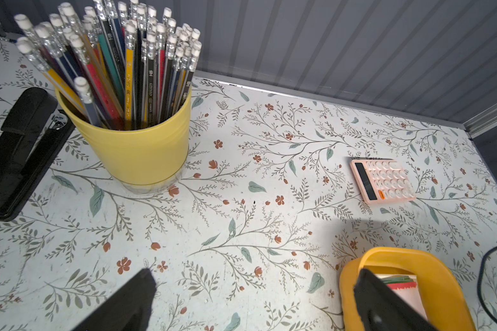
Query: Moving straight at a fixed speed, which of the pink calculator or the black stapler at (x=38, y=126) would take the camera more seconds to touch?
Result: The pink calculator.
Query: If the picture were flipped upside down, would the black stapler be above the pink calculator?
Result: No.
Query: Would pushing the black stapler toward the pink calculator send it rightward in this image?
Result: Yes.
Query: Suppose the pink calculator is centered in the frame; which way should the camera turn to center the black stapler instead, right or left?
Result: Left.
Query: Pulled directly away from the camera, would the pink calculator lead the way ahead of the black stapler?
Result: Yes.
